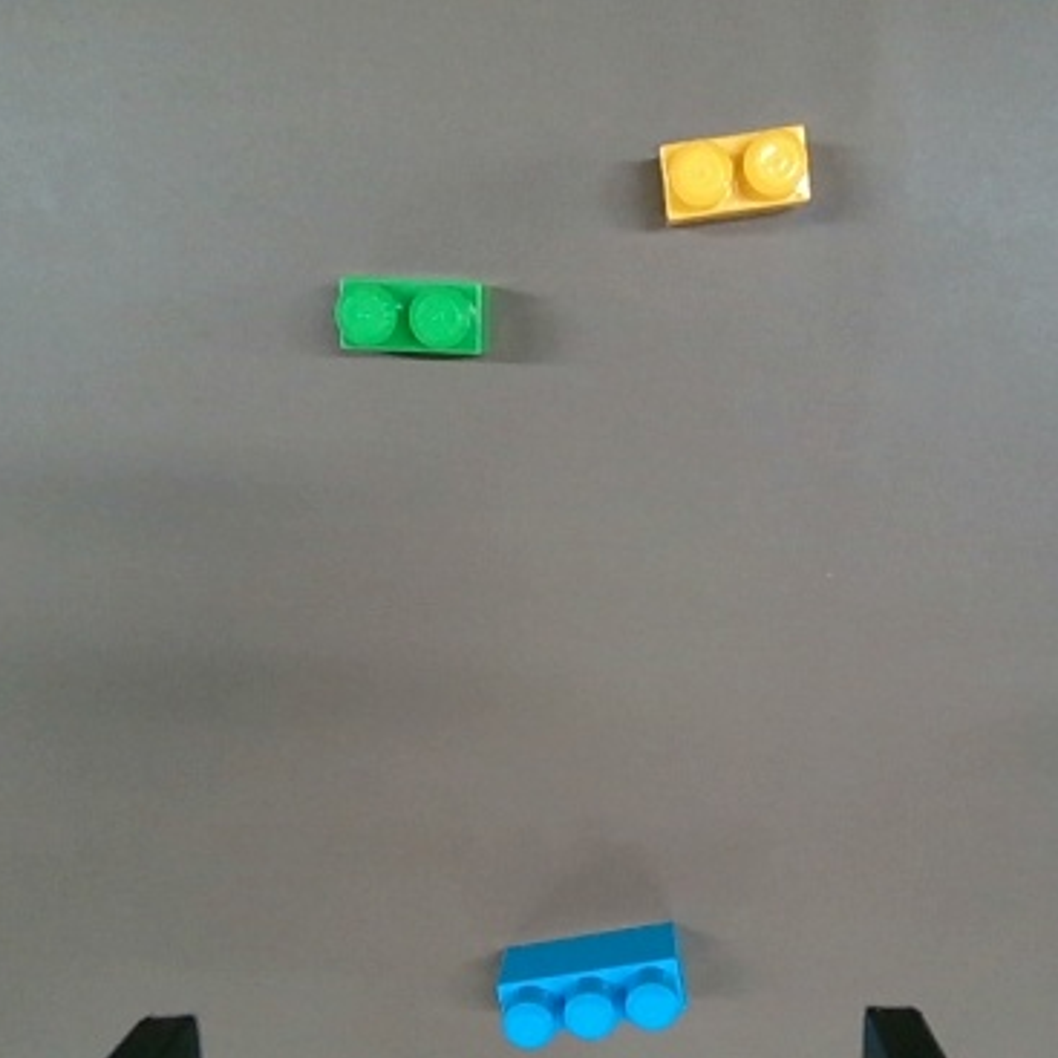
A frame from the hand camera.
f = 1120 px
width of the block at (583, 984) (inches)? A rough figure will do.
2 inches or so.
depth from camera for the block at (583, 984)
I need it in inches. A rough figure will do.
Somewhere near 23 inches.
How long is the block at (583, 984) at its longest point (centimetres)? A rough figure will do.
Best guess, 10 centimetres.
